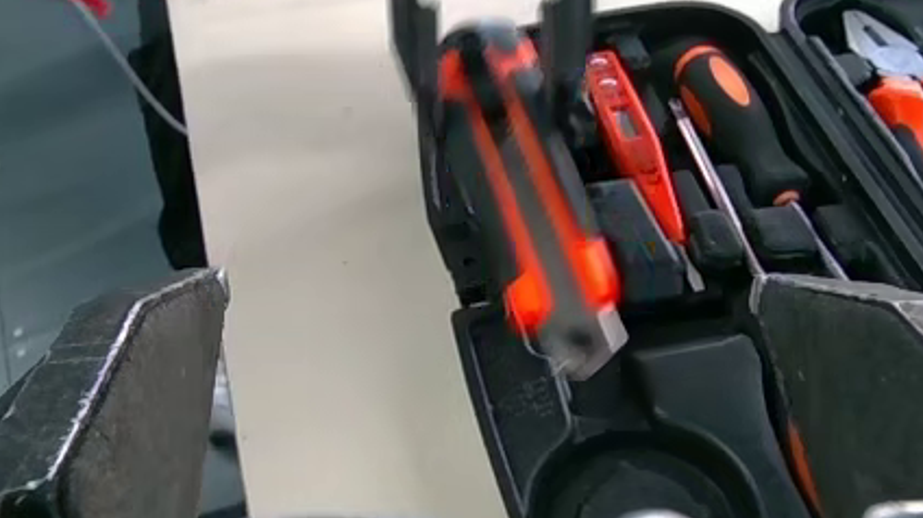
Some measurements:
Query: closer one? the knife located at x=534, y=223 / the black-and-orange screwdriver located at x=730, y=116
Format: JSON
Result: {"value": "knife"}
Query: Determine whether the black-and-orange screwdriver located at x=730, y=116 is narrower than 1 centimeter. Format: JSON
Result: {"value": false}
